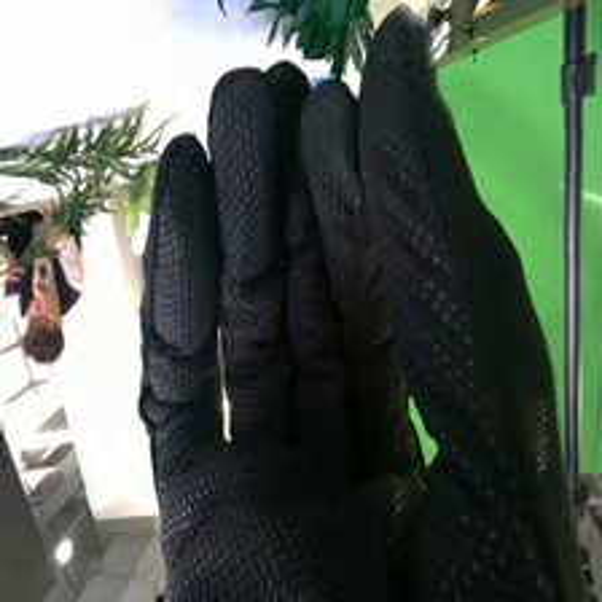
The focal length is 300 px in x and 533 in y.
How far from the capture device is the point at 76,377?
2.939m

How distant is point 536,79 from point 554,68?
0.183 feet

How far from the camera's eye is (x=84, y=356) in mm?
2885

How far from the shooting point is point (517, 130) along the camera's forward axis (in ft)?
3.604

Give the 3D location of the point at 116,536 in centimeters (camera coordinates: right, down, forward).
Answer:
(-203.3, 145.1, 327.0)

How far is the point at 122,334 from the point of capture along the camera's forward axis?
2.805 meters

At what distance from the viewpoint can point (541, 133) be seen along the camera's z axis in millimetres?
1091

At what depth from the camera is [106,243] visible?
8.747 feet

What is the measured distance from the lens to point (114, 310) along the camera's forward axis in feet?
9.087

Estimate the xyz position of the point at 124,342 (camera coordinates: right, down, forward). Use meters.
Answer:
(-1.670, 0.229, 2.815)

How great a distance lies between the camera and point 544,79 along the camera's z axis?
1056 mm

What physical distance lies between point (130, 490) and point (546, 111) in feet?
11.818

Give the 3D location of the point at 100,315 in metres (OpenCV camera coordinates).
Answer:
(-1.883, 0.088, 2.792)

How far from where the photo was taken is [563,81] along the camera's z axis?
1.400 ft
